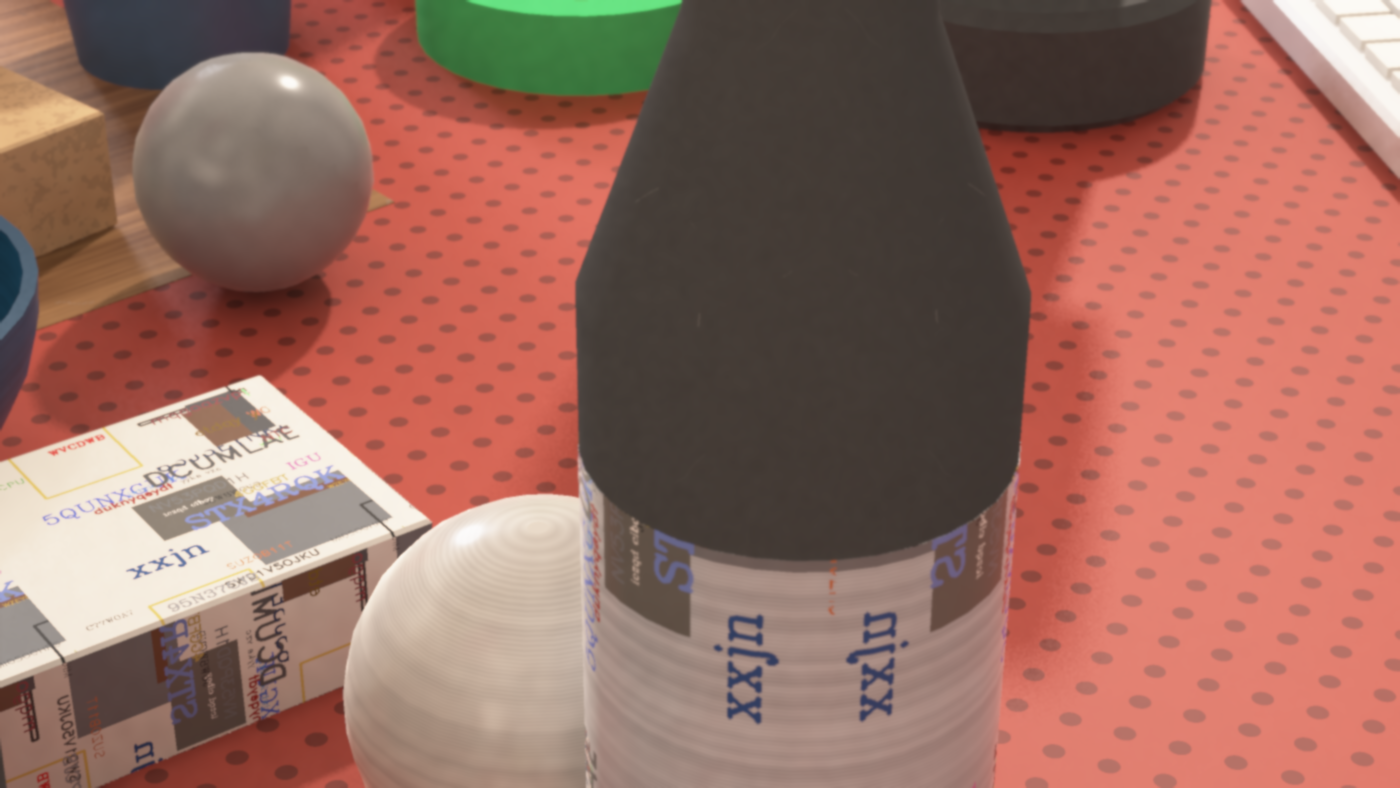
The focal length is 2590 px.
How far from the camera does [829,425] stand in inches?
12.48

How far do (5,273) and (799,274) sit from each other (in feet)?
0.95

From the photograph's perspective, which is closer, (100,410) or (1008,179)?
(100,410)

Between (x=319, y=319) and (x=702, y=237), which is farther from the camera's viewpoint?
(x=319, y=319)

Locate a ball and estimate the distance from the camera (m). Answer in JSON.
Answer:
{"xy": [252, 172], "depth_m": 0.591}

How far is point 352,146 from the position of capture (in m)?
0.61

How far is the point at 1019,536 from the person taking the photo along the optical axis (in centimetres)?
53.8

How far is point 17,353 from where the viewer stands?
1.707 feet

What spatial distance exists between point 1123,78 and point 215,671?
33.4cm

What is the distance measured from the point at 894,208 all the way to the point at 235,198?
0.31m

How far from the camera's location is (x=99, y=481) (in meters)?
0.50

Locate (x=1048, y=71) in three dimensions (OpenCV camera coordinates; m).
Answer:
(0.093, -0.086, 0.694)

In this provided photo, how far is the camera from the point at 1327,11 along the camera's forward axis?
2.437ft

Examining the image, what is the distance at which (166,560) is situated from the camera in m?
0.48

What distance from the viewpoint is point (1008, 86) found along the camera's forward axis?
697 mm

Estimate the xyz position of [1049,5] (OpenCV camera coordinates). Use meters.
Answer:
(0.093, -0.104, 0.694)

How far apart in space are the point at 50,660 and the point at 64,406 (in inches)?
5.59
